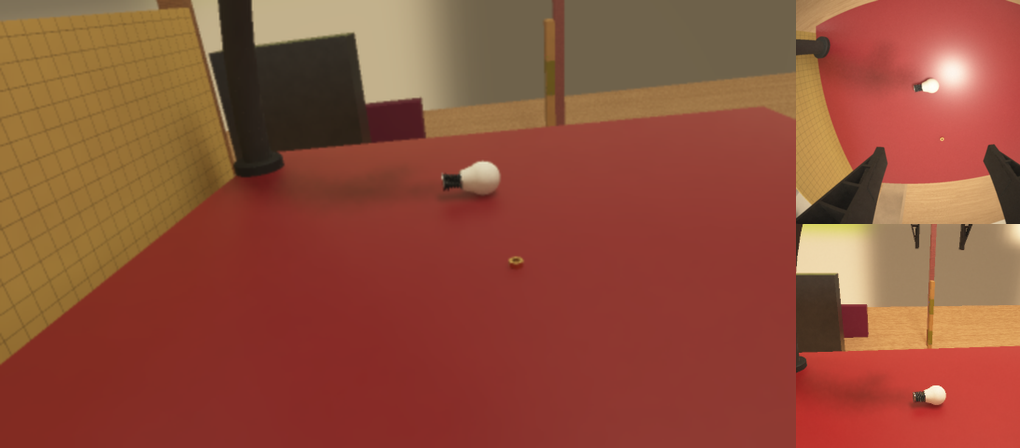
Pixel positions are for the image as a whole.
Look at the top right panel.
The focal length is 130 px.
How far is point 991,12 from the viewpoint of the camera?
0.917ft

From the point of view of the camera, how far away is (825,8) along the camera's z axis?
981mm

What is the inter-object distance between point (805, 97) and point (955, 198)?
2.43 metres

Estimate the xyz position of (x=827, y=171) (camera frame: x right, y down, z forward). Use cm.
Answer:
(-41.0, 29.3, 52.0)

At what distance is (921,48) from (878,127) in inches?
12.74

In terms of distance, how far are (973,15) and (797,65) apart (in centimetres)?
69.3

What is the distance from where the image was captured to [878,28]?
0.36m

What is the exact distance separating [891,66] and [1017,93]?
0.48 metres

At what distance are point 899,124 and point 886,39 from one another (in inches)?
11.98

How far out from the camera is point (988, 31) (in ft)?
1.02

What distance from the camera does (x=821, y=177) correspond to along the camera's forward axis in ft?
1.52

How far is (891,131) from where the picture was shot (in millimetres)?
490

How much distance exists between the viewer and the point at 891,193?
1274 millimetres

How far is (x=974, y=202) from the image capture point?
1.85 m

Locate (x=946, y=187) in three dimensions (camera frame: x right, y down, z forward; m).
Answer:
(0.571, 1.171, 1.697)

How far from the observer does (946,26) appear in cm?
33.1

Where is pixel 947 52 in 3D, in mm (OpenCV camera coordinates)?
(122, -188, 361)
